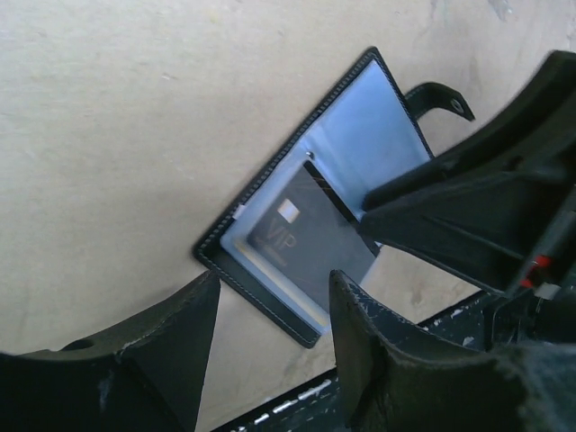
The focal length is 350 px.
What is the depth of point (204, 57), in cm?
15.7
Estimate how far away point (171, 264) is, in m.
0.164
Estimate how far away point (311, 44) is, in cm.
18.6
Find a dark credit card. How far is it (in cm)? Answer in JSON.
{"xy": [307, 236], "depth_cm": 19.6}
